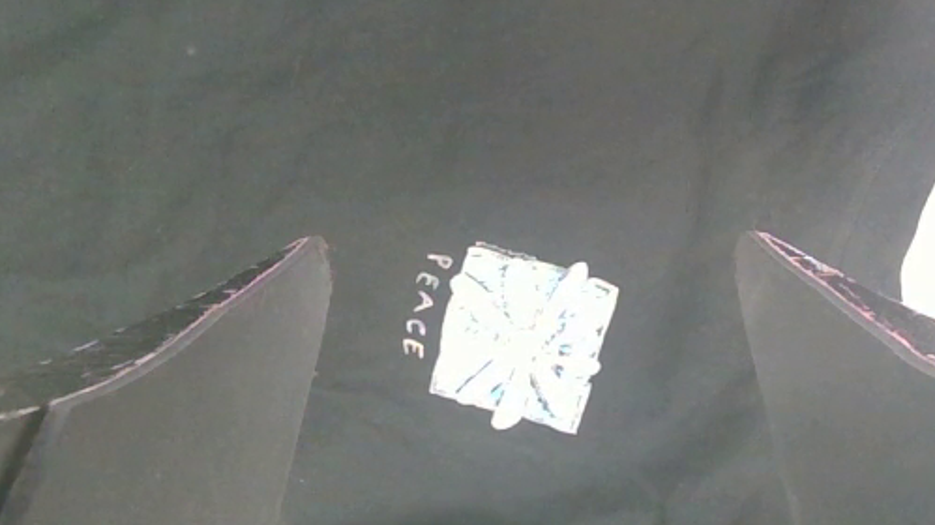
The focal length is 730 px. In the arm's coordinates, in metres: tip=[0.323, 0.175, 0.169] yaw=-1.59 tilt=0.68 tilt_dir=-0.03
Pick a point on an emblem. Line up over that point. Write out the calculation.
Emblem: at (518, 338)
Where the gripper would land: (533, 135)
Error right in the picture ≈ -0.007 m
Error up in the picture ≈ -0.089 m
Picture right, in the arm's axes = (cos(yaw), sin(yaw)) = (cos(-1.59), sin(-1.59)) = (-0.019, -1.000)
Picture up, in the arm's axes = (-sin(yaw), cos(yaw)) = (1.000, -0.019)
Move = error right × picture right + error up × picture up = -0.007 × (-0.019, -1.000) + (-0.089) × (1.000, -0.019) = (-0.089, 0.009) m
New position = tip + move = (0.323, 0.175) + (-0.089, 0.009) = (0.234, 0.184) m
Length of the move = √((-0.089)² + 0.009²) = 0.089 m
Lined up already (within 0.02 m)? 0.089 ≥ 0.02, so no
